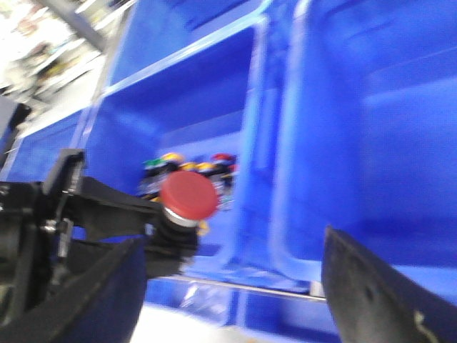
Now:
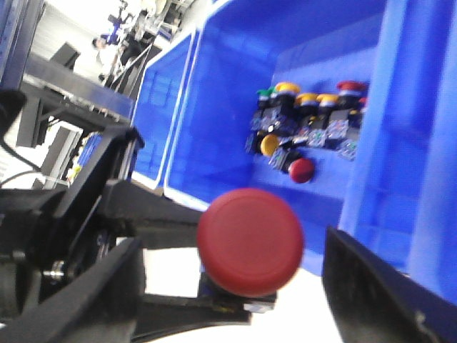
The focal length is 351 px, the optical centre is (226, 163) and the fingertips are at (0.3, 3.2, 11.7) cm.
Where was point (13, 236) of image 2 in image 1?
[19, 199]
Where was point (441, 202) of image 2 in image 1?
[285, 204]
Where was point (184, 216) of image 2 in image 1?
[132, 203]
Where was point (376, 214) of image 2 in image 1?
[249, 226]
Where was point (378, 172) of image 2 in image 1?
[249, 198]
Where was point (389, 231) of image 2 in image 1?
[256, 237]
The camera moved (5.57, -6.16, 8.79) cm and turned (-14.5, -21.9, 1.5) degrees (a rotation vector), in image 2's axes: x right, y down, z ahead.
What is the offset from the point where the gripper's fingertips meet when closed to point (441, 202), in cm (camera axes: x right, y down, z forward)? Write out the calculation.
Match in image 1: (285, 204)
Lens distortion: small
Corrected for the turn = (285, 204) rotated by (14.5, 21.9, -1.5) degrees = (442, 109)
Disparity in y = 109 - 202 = -93 px
Pixels from centre = 109 - 163 = -54 px
Depth = (focal length * move down - pixels from centre * move ahead) / disparity = (351 * (-6.16) - (-54) * 8.79) / (-93) = (-2162.16 - (-474.66)) / (-93) = -1687.5 / (-93) = 18.1 cm
Right of the camera = (x - centre x) * depth / focal length = (441 - 226) * 18.1 / 351 = 11.1 cm
Down from the camera = (y - centre y) * depth / focal length = (202 - 163) * 18.1 / 351 = 2.0 cm
From the fingertips = (right, down, depth) - fingertips = (11.1, 2.0, 18.1) - (0.3, 3.2, 11.7) = (10.8, -1.2, 6.4) cm
Would closing now pinch that exact spot? no
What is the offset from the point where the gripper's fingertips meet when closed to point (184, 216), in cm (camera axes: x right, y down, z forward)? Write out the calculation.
Match in image 1: (132, 203)
Lens distortion: small
Corrected for the turn = (132, 203) rotated by (14.5, 21.9, -1.5) degrees = (269, 113)
Disparity in y = 113 - 216 = -103 px
Pixels from centre = 113 - 163 = -50 px
Depth = (focal length * move down - pixels from centre * move ahead) / disparity = (351 * (-6.16) - (-50) * 8.79) / (-103) = (-2162.16 - (-439.5)) / (-103) = -1722.66 / (-103) = 16.7 cm
Right of the camera = (x - centre x) * depth / focal length = (184 - 226) * 16.7 / 351 = -2.0 cm
Down from the camera = (y - centre y) * depth / focal length = (216 - 163) * 16.7 / 351 = 2.5 cm
From the fingertips = (right, down, depth) - fingertips = (-2.0, 2.5, 16.7) - (0.3, 3.2, 11.7) = (-2.3, -0.7, 5.0) cm
Would closing now pinch that exact spot? no
